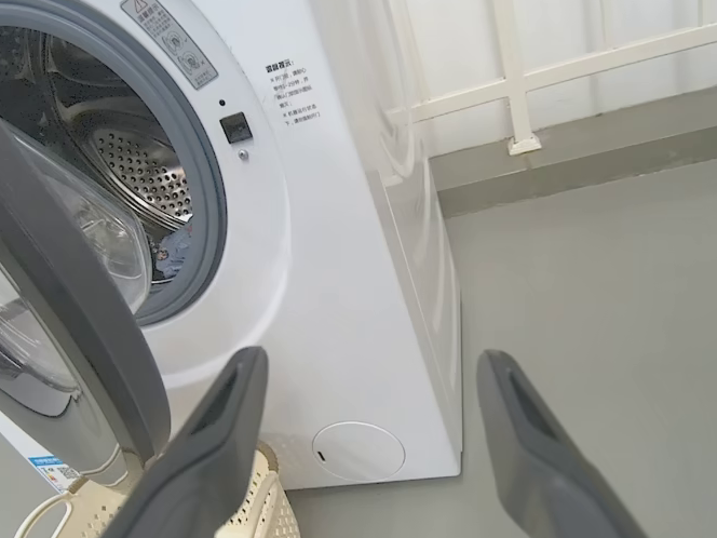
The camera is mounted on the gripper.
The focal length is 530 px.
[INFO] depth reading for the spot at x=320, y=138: 392mm
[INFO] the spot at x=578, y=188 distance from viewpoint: 1123mm
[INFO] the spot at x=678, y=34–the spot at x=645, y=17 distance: 70mm
